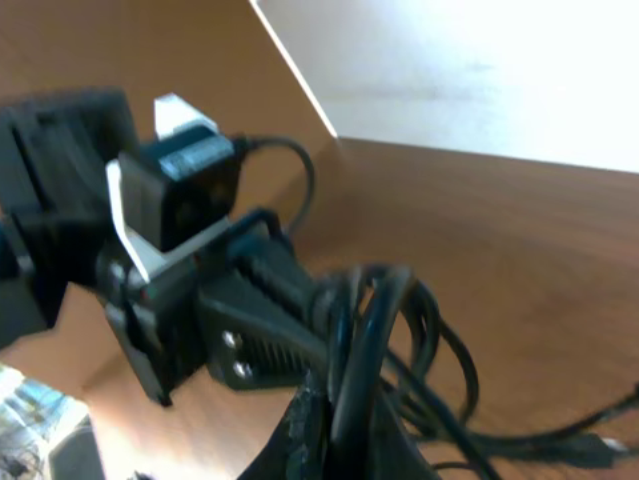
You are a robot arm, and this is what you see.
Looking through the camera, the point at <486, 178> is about 70.4 centimetres away.
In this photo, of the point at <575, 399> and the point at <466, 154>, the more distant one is the point at <466, 154>.
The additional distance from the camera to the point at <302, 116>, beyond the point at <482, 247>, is 47.0 centimetres.
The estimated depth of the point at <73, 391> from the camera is 93.1 centimetres.
